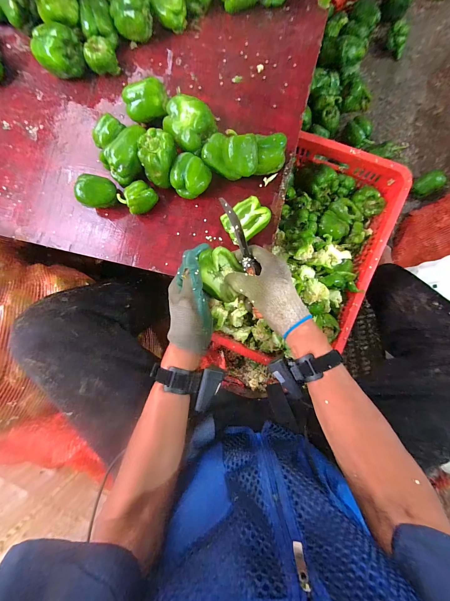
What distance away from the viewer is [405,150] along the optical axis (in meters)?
0.81

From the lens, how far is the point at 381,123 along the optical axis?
0.83m

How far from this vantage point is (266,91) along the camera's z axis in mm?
506

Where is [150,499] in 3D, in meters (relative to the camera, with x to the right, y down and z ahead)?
(-0.095, 0.255, 0.315)

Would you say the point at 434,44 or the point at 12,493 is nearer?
the point at 12,493

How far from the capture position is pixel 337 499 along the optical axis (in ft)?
0.91

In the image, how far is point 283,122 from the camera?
495 millimetres

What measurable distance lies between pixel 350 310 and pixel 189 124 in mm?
487

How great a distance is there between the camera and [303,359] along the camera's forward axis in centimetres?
35.8

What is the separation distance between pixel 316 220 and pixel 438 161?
59.2 cm

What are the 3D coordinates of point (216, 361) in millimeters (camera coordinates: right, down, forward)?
(-27, 188, 756)

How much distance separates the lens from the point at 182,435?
0.38 m

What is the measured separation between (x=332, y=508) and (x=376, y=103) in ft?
3.70

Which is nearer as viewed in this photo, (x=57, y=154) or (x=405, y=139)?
(x=57, y=154)

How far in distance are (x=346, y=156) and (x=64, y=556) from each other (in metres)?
0.81

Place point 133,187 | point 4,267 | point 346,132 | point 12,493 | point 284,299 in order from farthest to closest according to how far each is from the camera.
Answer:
point 346,132 → point 12,493 → point 4,267 → point 133,187 → point 284,299

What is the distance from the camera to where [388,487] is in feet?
0.92

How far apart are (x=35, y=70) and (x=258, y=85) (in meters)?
0.50

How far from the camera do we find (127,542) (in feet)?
0.91

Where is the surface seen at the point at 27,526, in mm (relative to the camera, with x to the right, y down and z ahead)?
(-464, 530, 577)

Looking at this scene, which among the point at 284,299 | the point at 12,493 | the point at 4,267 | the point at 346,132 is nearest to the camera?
the point at 284,299

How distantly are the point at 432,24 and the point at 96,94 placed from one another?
3.729 feet

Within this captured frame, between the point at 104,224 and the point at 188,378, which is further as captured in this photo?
the point at 104,224
